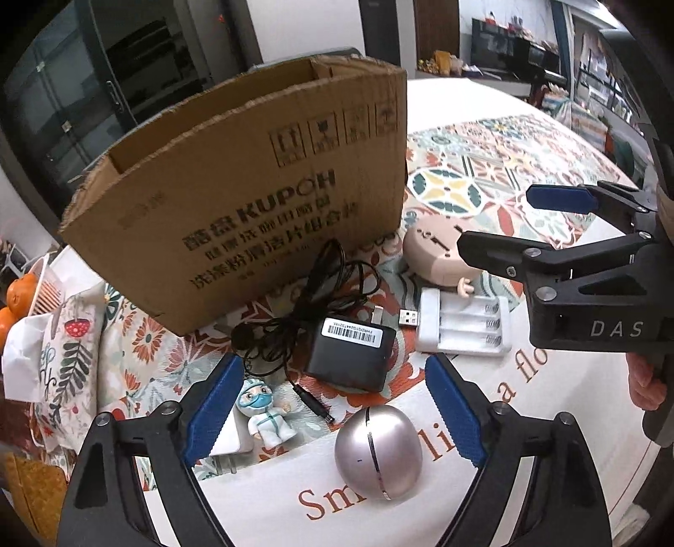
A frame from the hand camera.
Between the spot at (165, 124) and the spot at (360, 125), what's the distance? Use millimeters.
189
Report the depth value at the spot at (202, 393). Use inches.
3.1
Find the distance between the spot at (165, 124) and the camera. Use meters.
0.171
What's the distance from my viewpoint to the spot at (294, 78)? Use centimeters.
19.7
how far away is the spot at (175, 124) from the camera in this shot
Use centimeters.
17.7
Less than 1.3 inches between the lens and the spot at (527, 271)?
No
